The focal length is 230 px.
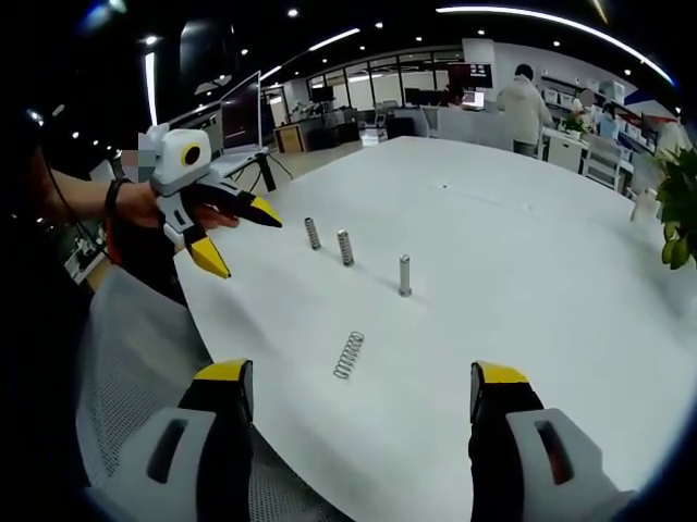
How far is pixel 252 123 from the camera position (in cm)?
52.0

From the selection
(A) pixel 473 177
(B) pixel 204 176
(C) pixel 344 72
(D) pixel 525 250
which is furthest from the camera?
(C) pixel 344 72

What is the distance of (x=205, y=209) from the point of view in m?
0.241

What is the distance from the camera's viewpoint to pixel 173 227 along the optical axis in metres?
0.179

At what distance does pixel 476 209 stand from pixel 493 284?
8.57 inches

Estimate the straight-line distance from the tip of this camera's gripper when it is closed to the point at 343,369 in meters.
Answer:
0.112

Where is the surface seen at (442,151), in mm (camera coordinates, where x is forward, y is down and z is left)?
(788, -453, -336)

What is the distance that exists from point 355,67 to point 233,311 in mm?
6889

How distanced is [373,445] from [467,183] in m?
0.597

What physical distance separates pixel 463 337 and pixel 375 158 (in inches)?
29.64

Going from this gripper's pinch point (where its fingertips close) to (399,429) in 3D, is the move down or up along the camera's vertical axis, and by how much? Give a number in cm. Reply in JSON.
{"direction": "down", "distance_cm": 8.6}

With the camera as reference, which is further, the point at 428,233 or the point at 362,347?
the point at 428,233

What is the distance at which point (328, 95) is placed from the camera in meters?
4.067

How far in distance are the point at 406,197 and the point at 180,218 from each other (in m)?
0.447

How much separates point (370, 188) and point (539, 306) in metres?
0.470

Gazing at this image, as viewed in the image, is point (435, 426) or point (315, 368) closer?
point (435, 426)

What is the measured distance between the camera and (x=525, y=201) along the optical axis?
43.2cm

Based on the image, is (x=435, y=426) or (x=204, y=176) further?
(x=204, y=176)

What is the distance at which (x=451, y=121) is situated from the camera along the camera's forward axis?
1029 mm

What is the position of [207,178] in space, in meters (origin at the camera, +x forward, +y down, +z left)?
(0.230, -0.110, 0.189)

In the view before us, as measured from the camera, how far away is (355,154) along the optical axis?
0.885 metres

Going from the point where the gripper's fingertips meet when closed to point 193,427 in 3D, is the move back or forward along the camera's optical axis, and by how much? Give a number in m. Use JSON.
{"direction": "back", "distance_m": 0.078}

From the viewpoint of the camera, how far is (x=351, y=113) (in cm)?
495.8

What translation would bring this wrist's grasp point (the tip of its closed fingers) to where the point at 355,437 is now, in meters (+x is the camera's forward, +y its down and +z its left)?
(0.042, 0.095, 0.006)

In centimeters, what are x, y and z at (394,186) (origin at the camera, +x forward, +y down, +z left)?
(56.0, -20.4, -9.5)

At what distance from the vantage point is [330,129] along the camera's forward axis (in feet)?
14.950

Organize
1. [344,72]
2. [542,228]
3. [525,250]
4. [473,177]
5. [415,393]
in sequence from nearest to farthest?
[415,393]
[525,250]
[542,228]
[473,177]
[344,72]
